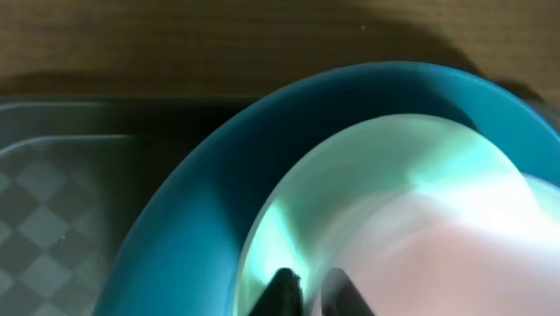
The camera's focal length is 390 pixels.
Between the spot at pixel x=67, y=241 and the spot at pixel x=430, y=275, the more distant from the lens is the spot at pixel x=67, y=241.
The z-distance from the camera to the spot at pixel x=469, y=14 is 19.0 cm.
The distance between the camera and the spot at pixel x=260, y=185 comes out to 11.6 cm.
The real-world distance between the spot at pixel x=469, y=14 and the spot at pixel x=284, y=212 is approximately 15.3 cm.
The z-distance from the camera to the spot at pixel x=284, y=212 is 11.3 cm.
